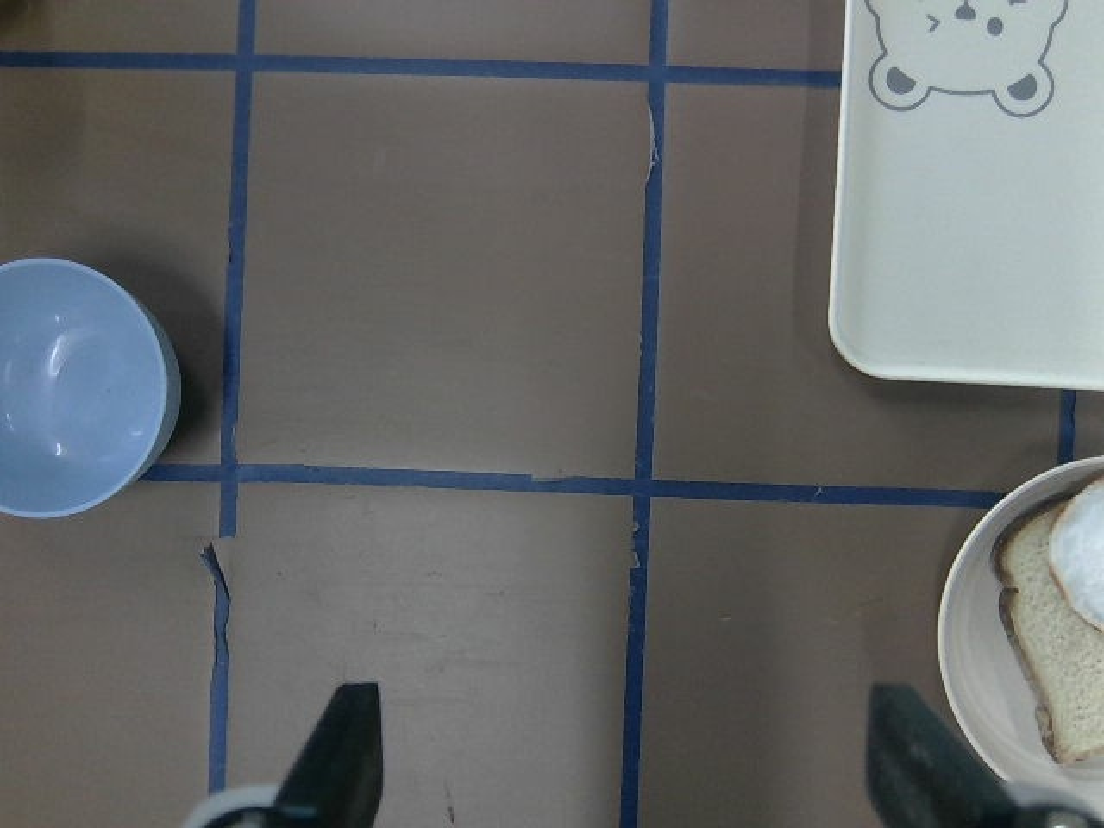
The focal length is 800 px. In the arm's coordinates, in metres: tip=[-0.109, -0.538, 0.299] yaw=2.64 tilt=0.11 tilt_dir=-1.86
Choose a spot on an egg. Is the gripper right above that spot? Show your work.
Egg: at (1078, 526)
Where the gripper would land: (591, 518)
Offset right in the image ~ 0.266 m
Offset up in the image ~ -0.005 m
Image right, in the arm's axes = (cos(yaw), sin(yaw)) = (cos(2.64), sin(2.64)) = (-0.877, 0.481)
Image up, in the arm's axes = (-sin(yaw), cos(yaw)) = (-0.481, -0.877)
Move = offset right * image right + offset up * image up = 0.266 * (-0.877, 0.481) + (-0.005) * (-0.481, -0.877) = (-0.231, 0.132) m
New position = tip + move = (-0.109, -0.538) + (-0.231, 0.132) = (-0.340, -0.406) m
Distance to move = sqrt((-0.231)**2 + 0.132**2) = 0.266 m
Lined up (within 0.02 m)? 0.266 >= 0.02, so no
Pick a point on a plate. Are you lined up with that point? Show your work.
Plate: at (987, 689)
Where the gripper would land: (591, 518)
Offset right in the image ~ 0.223 m
Offset up in the image ~ -0.098 m
Image right, in the arm's axes = (cos(yaw), sin(yaw)) = (cos(2.64), sin(2.64)) = (-0.877, 0.481)
Image up, in the arm's axes = (-sin(yaw), cos(yaw)) = (-0.481, -0.877)
Move = offset right * image right + offset up * image up = 0.223 * (-0.877, 0.481) + (-0.098) * (-0.481, -0.877) = (-0.148, 0.193) m
New position = tip + move = (-0.109, -0.538) + (-0.148, 0.193) = (-0.257, -0.345) m
Distance to move = sqrt((-0.148)**2 + 0.193**2) = 0.243 m
Lined up (within 0.02 m)? 0.243 >= 0.02, so no
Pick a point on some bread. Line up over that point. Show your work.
Bread: at (1060, 647)
Where the gripper would land: (591, 518)
Offset right in the image ~ 0.259 m
Offset up in the image ~ -0.073 m
Image right, in the arm's axes = (cos(yaw), sin(yaw)) = (cos(2.64), sin(2.64)) = (-0.877, 0.481)
Image up, in the arm's axes = (-sin(yaw), cos(yaw)) = (-0.481, -0.877)
Move = offset right * image right + offset up * image up = 0.259 * (-0.877, 0.481) + (-0.073) * (-0.481, -0.877) = (-0.192, 0.189) m
New position = tip + move = (-0.109, -0.538) + (-0.192, 0.189) = (-0.301, -0.349) m
Distance to move = sqrt((-0.192)**2 + 0.189**2) = 0.269 m
Lined up to begin with (within 0.02 m)? 0.269 >= 0.02, so no
